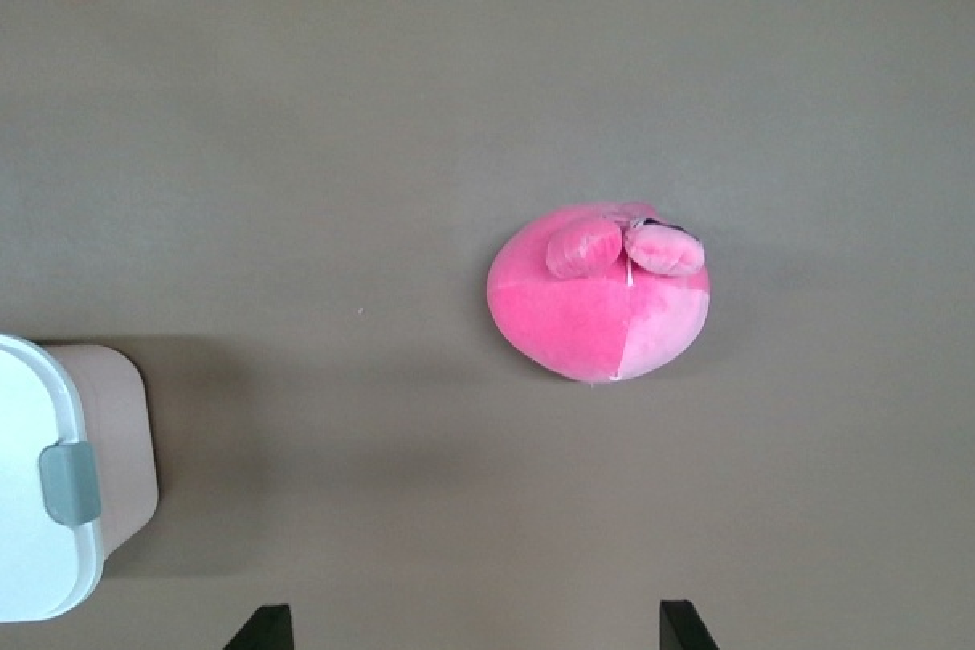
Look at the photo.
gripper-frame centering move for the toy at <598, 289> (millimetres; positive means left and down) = (-72, -97)
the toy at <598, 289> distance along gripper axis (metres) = 0.298
